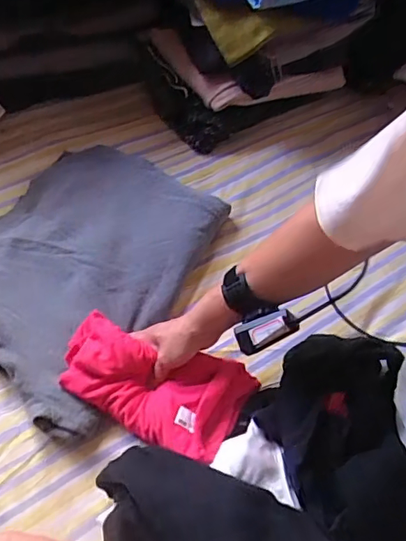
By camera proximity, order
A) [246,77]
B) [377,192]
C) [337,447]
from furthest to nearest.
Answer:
1. [246,77]
2. [337,447]
3. [377,192]

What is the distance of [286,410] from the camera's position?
60.5cm

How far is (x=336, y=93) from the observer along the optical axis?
1011mm

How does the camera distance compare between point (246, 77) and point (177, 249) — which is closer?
point (177, 249)

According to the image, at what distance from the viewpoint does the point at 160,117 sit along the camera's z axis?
95.8cm

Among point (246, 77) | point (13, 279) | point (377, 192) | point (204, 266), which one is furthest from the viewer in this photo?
point (246, 77)

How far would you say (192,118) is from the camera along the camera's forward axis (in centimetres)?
89.8

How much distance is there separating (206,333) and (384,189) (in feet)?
1.011

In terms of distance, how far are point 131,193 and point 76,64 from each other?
1.109 ft

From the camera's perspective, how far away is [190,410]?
2.046 ft

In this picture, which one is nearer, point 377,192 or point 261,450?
point 377,192

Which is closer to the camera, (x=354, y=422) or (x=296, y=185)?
(x=354, y=422)

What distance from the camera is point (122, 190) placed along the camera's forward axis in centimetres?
80.9

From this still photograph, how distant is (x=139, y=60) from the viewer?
3.173ft

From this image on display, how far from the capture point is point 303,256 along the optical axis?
530 mm

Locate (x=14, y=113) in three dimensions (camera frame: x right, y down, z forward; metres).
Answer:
(-0.369, -0.306, 0.907)

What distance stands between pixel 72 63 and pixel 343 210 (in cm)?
74.5

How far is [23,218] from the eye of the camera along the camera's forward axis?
2.478 feet

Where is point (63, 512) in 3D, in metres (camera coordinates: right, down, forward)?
(-0.164, 0.281, 0.588)

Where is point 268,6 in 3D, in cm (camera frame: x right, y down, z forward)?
(10.9, -43.7, 77.5)

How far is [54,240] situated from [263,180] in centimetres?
38.8

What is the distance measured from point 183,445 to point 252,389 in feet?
0.398

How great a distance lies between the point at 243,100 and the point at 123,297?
45.0cm
